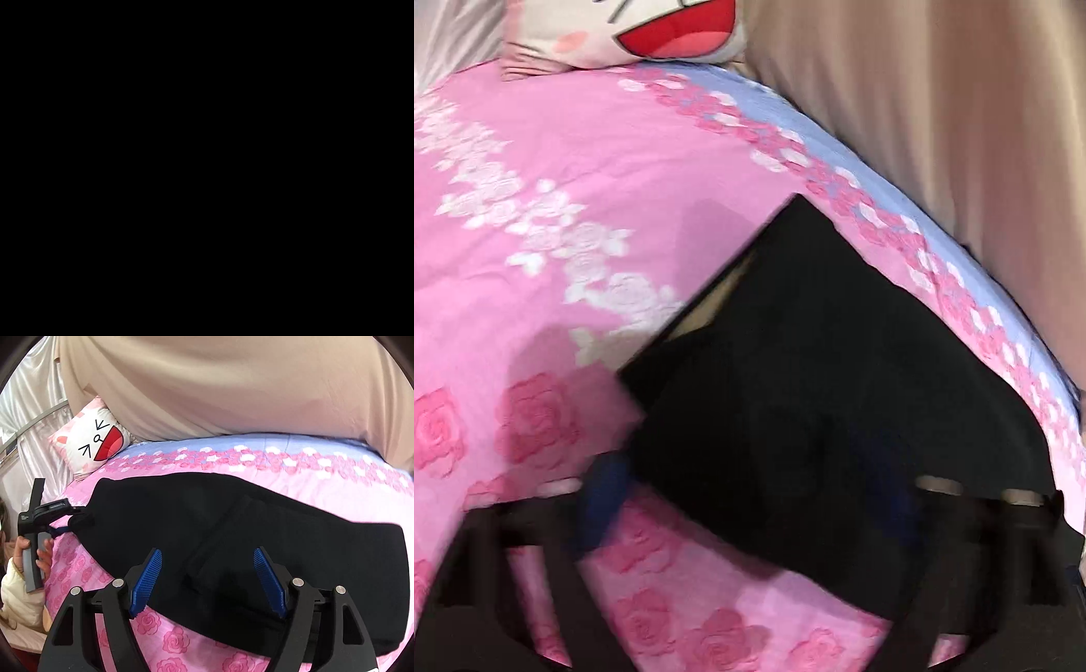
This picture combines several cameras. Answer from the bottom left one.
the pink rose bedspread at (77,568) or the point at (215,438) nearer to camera pink rose bedspread at (77,568)
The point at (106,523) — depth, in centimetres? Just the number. 26.2
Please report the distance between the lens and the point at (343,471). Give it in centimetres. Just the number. 25.0
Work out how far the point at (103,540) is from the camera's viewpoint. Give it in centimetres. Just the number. 23.4
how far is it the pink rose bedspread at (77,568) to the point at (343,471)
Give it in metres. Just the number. 0.566
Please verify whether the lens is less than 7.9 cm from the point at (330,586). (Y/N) N
